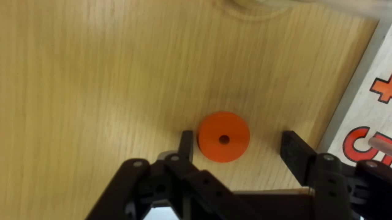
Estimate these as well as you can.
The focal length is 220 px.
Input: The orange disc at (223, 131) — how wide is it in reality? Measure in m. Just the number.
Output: 0.036
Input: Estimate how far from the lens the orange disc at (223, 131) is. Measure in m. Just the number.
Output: 0.152
